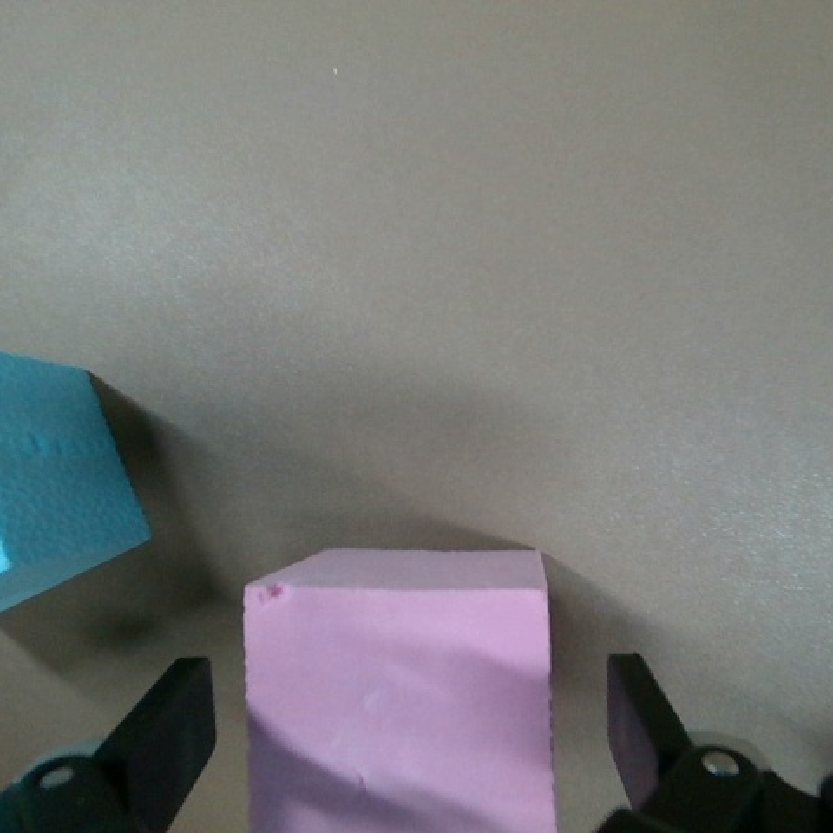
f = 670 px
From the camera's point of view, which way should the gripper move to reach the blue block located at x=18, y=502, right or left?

left

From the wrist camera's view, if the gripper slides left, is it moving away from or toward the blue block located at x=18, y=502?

toward

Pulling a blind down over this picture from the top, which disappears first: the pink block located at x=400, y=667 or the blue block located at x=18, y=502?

the blue block

